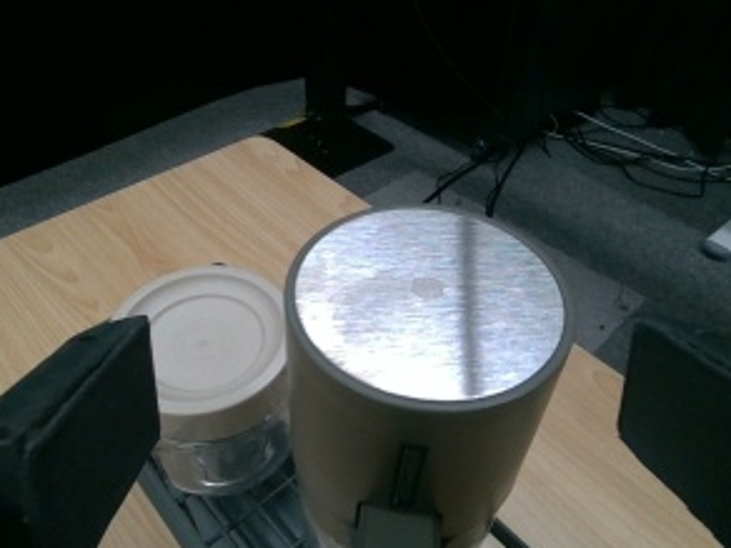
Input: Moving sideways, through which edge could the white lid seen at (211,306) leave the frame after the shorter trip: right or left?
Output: left
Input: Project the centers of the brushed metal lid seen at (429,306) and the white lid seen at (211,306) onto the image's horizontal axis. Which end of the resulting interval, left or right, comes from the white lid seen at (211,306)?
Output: left
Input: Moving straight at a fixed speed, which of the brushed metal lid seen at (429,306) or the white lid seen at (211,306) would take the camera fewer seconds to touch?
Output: the brushed metal lid
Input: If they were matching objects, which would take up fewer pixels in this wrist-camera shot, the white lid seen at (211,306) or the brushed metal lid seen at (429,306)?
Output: the white lid
